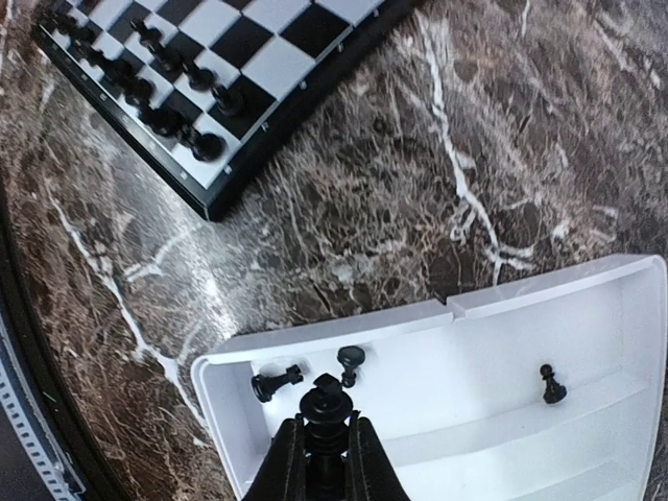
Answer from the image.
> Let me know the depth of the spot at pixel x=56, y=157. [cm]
22.2 cm
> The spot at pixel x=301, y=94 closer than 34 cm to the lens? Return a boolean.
true
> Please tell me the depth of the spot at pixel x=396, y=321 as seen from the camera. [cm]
16.5 cm
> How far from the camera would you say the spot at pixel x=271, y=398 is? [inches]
8.0 in
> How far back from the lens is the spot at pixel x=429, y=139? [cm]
19.4 cm
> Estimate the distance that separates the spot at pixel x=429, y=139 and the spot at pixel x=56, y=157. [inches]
10.8 in
